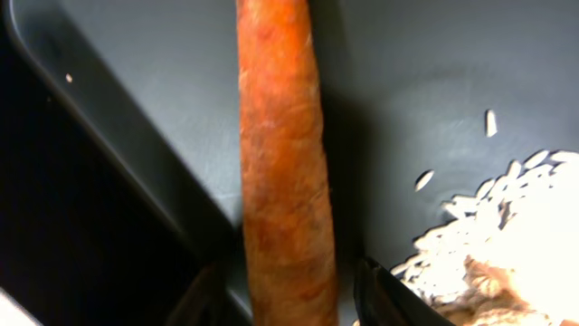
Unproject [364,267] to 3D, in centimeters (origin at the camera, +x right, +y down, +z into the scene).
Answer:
(2.1, 3.1, 8.6)

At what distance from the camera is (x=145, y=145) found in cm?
9.4

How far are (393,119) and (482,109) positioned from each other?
0.022m

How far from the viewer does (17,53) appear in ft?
0.290

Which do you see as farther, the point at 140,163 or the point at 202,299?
the point at 140,163

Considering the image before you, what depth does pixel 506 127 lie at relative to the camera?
0.248 feet

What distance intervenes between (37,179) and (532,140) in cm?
13.8

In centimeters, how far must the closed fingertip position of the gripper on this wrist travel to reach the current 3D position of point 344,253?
1.9

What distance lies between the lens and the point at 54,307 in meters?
0.073

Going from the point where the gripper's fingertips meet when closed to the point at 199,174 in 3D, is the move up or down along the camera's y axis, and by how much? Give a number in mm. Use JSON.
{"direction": "up", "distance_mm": 30}

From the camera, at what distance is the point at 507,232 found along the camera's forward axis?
8.2cm

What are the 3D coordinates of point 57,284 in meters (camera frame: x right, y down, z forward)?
(-0.061, 0.032, 0.076)

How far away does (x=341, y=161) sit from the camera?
8.6 cm

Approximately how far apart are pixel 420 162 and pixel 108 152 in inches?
3.88

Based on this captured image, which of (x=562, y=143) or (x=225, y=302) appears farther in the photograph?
(x=225, y=302)

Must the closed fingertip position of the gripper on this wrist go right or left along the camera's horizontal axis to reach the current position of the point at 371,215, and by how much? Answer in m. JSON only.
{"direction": "right", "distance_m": 0.025}

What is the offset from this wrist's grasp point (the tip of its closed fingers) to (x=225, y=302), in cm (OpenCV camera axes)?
(-2.4, 1.9, 1.6)

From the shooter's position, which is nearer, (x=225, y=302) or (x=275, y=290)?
(x=275, y=290)

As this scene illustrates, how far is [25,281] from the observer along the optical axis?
70mm

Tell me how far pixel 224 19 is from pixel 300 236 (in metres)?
0.061

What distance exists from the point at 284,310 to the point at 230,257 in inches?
1.44

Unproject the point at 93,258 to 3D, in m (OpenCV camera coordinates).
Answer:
(-0.060, 0.029, 0.088)

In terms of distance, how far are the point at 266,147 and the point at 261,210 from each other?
1.6 cm

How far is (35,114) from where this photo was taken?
0.090 metres

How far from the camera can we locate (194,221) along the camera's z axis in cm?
10.3
